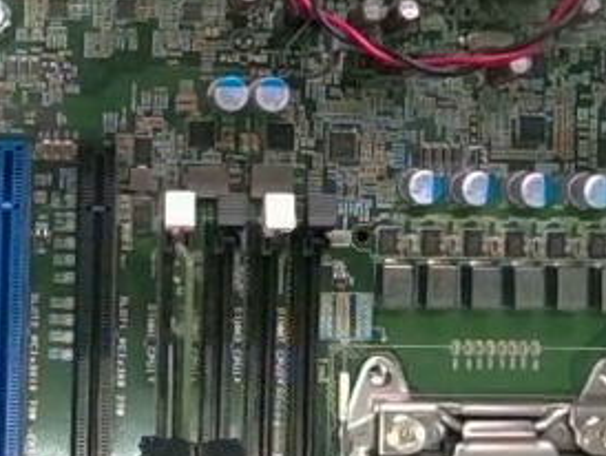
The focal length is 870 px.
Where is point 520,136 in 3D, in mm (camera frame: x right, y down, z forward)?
(52, -23, 221)

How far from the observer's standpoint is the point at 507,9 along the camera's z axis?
21.9cm

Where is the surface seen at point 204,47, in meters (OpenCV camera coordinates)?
(-0.023, -0.043, 0.205)

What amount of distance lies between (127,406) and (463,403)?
8.0 cm

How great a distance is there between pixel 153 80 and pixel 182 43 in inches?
0.45

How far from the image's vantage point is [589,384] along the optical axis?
22.9cm

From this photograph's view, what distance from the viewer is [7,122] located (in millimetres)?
197

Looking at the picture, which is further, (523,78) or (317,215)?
(523,78)

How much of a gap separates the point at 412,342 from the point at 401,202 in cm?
3.4

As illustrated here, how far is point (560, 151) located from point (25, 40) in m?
0.132

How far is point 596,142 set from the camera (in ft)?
0.740

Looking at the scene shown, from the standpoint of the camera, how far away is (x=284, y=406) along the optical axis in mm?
213

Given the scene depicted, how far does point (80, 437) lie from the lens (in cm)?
20.5

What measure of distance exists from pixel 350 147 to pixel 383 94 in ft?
0.050

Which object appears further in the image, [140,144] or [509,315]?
[509,315]

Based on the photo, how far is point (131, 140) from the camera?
0.203 metres

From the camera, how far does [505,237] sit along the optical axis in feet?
0.727

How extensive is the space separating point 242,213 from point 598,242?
3.58 inches

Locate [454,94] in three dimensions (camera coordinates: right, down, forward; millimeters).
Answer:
(36, -33, 218)

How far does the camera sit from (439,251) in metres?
0.219

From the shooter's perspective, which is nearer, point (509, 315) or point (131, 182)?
point (131, 182)
